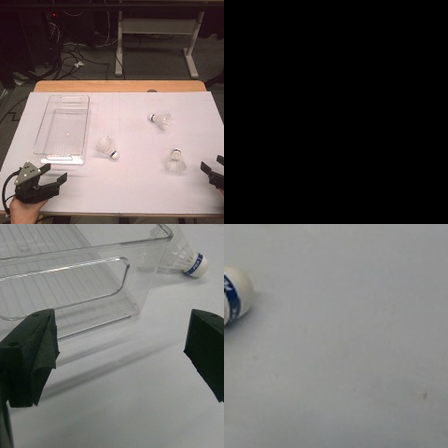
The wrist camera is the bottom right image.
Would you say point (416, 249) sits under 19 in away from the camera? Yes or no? yes
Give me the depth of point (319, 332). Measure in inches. 7.4
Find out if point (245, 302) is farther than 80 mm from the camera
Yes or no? yes
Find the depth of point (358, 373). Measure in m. 0.171
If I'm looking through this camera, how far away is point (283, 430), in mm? 154
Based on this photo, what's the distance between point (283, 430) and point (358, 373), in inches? 1.5
